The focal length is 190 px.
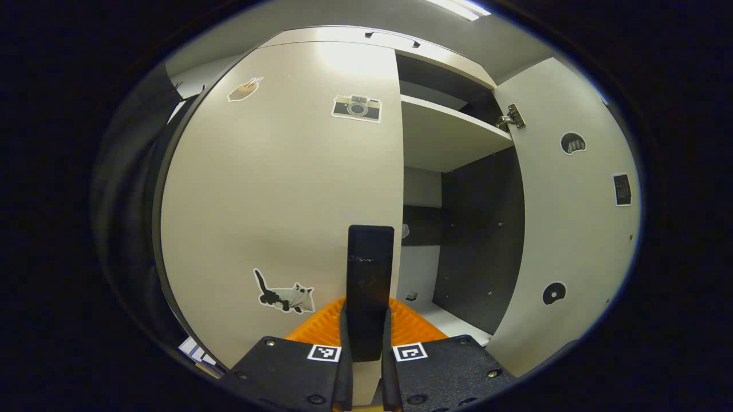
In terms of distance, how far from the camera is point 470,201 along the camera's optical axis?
0.38 metres

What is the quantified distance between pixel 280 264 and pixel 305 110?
168mm

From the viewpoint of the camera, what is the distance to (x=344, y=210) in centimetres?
15.2

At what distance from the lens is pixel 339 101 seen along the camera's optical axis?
0.16m

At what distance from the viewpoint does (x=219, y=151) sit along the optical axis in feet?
0.43

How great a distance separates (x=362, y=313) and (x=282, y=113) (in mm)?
213

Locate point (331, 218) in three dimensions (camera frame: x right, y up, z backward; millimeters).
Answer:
(-28, -9, -149)

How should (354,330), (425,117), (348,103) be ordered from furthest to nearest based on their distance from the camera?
(425,117)
(348,103)
(354,330)

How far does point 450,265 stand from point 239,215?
0.49 meters

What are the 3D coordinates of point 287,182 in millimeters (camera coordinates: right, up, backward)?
(-66, 26, -144)

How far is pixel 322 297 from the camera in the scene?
0.465ft

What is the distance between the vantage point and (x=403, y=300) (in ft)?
1.62

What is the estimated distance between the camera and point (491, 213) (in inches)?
12.31

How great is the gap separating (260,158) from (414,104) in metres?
0.20

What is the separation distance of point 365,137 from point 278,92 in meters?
0.12

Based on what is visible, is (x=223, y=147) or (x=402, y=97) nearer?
(x=223, y=147)

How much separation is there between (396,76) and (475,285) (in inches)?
18.61

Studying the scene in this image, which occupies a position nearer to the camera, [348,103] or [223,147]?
[223,147]

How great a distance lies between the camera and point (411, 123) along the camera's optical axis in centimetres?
24.6

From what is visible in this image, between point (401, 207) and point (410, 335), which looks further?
point (401, 207)

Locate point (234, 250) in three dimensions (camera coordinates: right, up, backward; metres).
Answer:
(-0.116, -0.042, -0.128)

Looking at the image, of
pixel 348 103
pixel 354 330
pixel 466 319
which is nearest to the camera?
pixel 354 330

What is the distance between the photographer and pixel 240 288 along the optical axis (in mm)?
126
